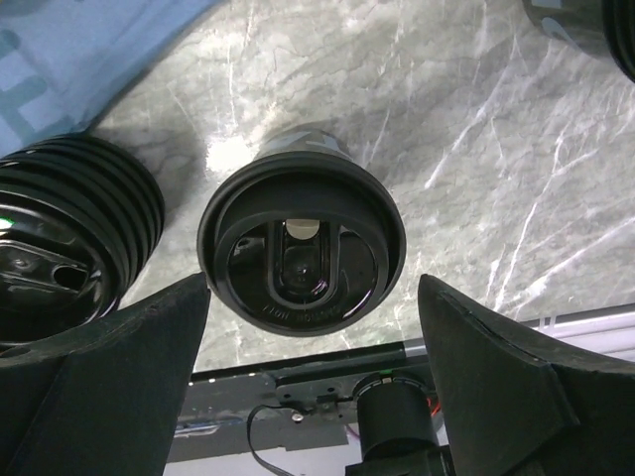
### Estimate how far from the lens the spot at pixel <48, 237> is.
~7.0 inches

### Guess how far the spot at pixel <40, 446> is from the lens.
~2.6 inches

### How far away does the spot at pixel <436, 335> sit from the point where this was shot?
~5.0 inches

